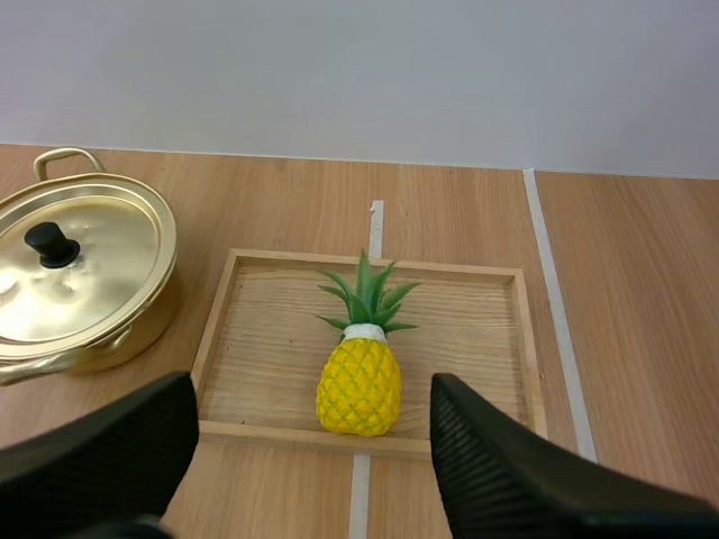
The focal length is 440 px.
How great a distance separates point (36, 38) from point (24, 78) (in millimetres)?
56

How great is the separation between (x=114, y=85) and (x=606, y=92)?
474mm

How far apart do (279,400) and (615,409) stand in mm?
259

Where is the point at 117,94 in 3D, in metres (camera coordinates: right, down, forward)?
(-0.249, -0.182, 0.438)

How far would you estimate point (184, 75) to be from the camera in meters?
0.414

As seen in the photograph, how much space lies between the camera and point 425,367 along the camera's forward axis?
34.4cm

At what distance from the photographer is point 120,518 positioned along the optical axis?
0.083 m

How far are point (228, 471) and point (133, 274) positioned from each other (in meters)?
0.159

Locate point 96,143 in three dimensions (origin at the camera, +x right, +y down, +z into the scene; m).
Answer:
(-0.305, -0.150, 0.493)

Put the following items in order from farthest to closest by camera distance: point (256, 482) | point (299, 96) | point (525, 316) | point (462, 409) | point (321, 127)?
point (321, 127), point (299, 96), point (525, 316), point (256, 482), point (462, 409)

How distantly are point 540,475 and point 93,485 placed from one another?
0.246 ft

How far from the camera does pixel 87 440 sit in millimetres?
74

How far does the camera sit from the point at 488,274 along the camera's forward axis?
14.79 inches

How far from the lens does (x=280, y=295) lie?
14.97 inches

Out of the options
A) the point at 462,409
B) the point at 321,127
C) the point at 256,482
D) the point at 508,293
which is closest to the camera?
the point at 462,409

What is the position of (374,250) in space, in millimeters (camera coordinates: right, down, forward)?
(12, -22, 418)

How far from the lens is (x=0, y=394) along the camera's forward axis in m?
0.339

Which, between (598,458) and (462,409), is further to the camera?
(598,458)

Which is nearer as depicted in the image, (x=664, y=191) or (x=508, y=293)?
(x=508, y=293)

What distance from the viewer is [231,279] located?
1.242 ft

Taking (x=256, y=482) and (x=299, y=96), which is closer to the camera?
(x=256, y=482)

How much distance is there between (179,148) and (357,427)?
15.10 inches

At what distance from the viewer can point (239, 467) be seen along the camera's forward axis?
12.22 inches
